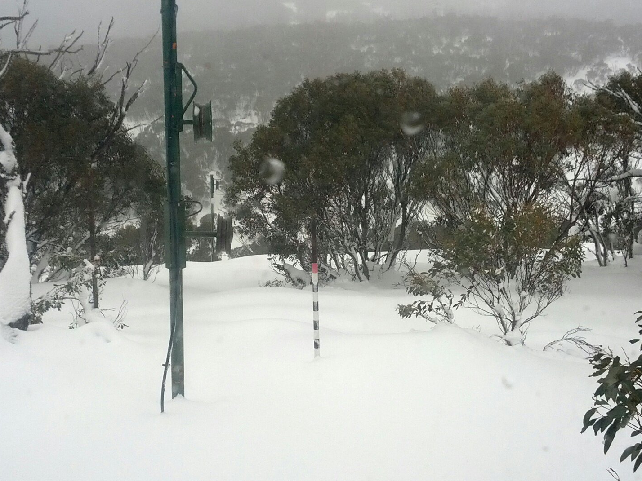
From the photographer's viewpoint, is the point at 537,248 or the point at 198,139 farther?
the point at 537,248

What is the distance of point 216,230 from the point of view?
4846 mm

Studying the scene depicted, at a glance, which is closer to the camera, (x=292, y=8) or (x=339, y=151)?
(x=339, y=151)

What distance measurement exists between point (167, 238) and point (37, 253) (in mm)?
9567

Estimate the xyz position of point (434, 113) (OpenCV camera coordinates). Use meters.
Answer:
(2.99, -3.37, 15.38)

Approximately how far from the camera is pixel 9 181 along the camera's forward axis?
5666mm

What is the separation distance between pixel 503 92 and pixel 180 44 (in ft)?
38.4

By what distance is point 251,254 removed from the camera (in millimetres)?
20770

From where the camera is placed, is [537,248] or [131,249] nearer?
[537,248]

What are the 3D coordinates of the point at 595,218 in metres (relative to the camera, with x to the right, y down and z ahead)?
(7.44, -0.63, 15.98)

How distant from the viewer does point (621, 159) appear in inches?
551

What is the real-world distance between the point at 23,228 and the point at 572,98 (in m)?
12.8

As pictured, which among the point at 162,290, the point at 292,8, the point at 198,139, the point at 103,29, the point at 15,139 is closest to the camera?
the point at 198,139

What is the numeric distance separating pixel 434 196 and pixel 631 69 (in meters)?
7.84

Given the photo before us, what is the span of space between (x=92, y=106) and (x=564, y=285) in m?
10.5

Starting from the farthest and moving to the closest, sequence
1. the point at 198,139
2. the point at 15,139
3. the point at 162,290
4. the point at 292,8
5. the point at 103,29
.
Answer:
the point at 292,8
the point at 162,290
the point at 15,139
the point at 103,29
the point at 198,139

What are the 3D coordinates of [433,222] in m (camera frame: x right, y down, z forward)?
(2.74, -0.46, 14.26)

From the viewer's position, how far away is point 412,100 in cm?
1561

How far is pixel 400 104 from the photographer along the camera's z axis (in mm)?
15389

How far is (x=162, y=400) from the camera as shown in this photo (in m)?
3.73

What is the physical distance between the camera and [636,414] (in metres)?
1.89

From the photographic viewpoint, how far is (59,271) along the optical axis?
34.6 ft

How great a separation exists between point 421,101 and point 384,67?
1.90 meters
